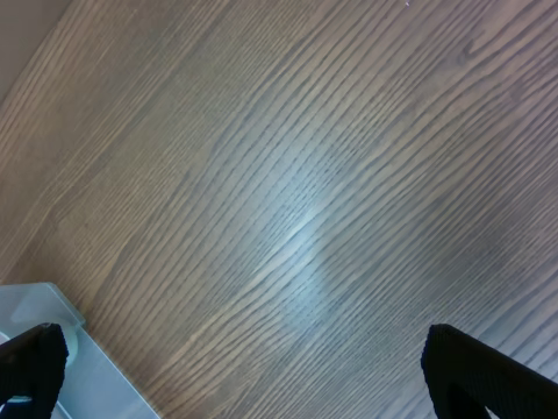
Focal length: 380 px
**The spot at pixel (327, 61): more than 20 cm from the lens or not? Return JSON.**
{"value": true}

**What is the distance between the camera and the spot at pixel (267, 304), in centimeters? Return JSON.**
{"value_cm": 36.3}

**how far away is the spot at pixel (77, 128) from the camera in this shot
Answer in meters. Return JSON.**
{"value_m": 0.410}

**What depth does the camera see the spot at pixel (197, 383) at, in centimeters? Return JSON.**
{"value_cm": 37.6}

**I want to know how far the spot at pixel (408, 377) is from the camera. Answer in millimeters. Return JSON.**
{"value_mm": 337}

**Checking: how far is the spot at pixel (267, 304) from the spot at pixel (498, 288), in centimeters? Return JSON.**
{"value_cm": 19.3}

